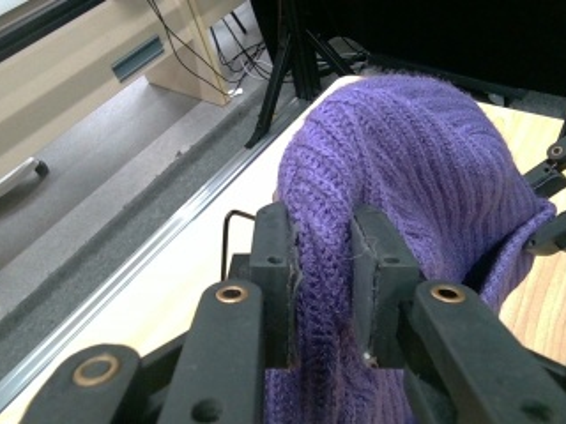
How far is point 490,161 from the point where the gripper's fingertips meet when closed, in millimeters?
88

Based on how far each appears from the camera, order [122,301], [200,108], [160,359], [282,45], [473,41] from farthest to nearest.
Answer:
1. [200,108]
2. [282,45]
3. [473,41]
4. [122,301]
5. [160,359]

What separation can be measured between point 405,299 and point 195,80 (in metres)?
1.720

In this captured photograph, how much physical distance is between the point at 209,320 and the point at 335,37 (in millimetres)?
1700

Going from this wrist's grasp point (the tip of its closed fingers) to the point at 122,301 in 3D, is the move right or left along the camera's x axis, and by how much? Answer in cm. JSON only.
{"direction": "left", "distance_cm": 18.4}

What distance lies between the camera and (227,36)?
206.0cm

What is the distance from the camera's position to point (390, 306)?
8.0 centimetres

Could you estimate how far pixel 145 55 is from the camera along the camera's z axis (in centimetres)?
131.5

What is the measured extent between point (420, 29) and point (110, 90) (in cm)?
106.1

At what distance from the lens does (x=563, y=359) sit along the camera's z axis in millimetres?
299

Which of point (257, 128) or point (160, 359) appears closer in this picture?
point (160, 359)

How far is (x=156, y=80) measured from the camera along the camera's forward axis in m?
1.862

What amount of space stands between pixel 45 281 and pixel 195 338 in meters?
1.421

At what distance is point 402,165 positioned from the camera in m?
0.128

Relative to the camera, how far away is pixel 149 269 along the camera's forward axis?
1.440 feet

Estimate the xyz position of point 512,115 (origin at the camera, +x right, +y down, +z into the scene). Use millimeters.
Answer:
(283, -119, 476)

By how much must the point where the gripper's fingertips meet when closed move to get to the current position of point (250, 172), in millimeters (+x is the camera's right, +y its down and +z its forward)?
(-51, -60, 393)

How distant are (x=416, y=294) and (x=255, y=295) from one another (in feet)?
0.097

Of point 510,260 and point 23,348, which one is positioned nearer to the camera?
point 510,260

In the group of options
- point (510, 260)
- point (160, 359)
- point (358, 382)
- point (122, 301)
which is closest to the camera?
point (160, 359)

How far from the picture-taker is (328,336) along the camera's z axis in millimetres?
91

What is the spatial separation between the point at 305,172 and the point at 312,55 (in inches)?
56.17

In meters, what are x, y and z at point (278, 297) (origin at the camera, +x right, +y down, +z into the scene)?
(-0.001, 0.017, 0.078)

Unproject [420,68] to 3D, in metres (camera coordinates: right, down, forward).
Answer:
(0.500, -0.527, 1.404)

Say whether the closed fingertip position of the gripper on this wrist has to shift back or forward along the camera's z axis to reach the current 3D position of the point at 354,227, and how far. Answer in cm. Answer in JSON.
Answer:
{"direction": "back", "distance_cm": 1.8}

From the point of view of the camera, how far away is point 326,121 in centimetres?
12.2

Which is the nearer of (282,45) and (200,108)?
(282,45)
